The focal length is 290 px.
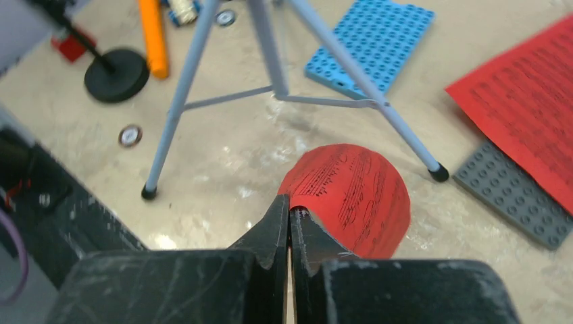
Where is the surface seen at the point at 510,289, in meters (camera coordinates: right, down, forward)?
(0.243, 0.138, 0.323)

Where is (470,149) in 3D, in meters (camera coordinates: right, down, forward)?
(0.237, -0.022, 0.387)

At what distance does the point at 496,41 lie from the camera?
1.451 feet

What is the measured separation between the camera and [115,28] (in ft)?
1.834

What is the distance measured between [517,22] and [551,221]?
1.039ft

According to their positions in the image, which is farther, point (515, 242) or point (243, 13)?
point (243, 13)

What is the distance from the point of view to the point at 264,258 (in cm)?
7.3

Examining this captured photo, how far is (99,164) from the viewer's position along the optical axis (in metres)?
0.450

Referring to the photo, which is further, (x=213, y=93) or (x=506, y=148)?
(x=213, y=93)

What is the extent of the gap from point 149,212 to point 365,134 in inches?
12.70

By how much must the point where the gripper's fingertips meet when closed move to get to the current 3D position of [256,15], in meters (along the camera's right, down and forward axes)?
(-0.032, -0.168, 0.127)

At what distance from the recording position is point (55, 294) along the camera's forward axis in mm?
377

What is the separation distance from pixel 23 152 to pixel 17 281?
184 millimetres

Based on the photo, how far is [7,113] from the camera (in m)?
0.513

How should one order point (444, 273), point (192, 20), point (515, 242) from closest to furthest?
point (444, 273)
point (515, 242)
point (192, 20)

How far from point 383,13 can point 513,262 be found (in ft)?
1.285

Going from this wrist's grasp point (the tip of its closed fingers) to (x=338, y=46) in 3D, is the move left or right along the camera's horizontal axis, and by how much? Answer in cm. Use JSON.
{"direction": "right", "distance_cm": 4.4}

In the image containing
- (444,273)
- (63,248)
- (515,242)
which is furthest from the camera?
(63,248)

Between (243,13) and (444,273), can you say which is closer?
(444,273)

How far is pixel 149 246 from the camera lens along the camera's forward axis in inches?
15.47

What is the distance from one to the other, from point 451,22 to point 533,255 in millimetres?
359

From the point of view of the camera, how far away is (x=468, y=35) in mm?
453

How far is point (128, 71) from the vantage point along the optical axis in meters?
0.490

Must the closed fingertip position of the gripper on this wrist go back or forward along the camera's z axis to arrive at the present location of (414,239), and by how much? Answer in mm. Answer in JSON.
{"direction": "forward", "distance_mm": 207}

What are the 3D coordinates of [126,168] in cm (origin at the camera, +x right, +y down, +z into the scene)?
(-25.2, 0.3, 44.2)

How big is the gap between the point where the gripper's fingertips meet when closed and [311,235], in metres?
0.057

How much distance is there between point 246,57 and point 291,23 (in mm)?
101
